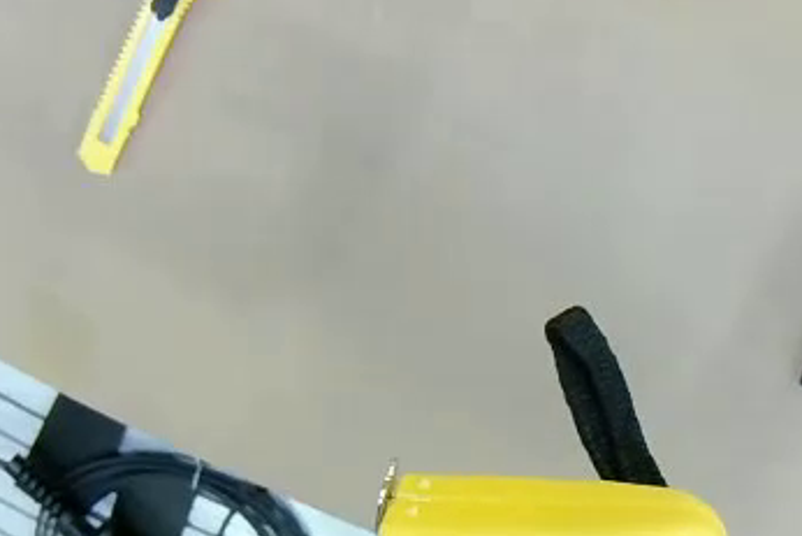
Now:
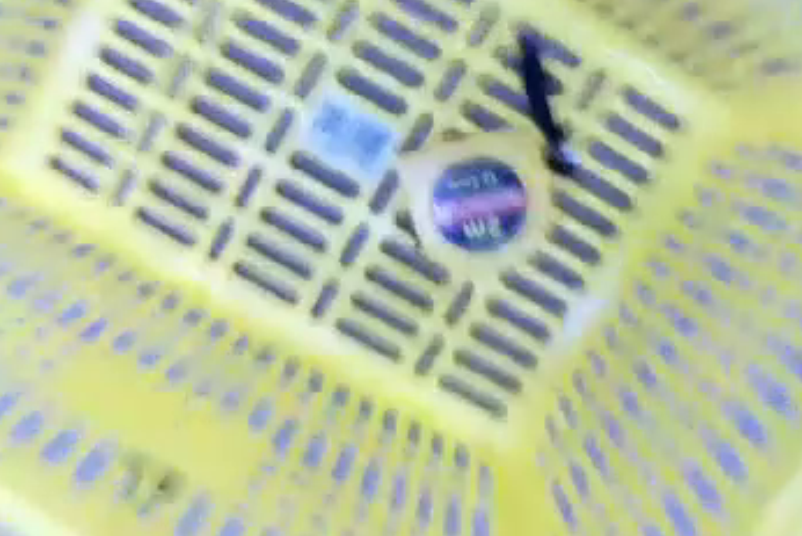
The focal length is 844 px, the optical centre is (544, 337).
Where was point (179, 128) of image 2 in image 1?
out of view
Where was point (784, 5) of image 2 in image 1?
out of view
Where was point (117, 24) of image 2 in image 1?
out of view
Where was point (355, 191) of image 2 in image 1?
out of view
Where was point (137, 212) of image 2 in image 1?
out of view
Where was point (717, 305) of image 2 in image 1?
out of view
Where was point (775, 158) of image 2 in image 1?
out of view
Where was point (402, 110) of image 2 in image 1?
out of view
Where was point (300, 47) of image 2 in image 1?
out of view
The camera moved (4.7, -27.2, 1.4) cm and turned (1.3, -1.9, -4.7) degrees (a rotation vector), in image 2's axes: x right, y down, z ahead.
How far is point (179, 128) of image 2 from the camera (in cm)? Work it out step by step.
Same point in image 1: out of view, so can't triangulate
Depth by eye ≈ 34.0 cm
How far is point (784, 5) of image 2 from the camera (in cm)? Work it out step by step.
Same point in image 1: out of view, so can't triangulate
Depth by eye ≈ 23.2 cm
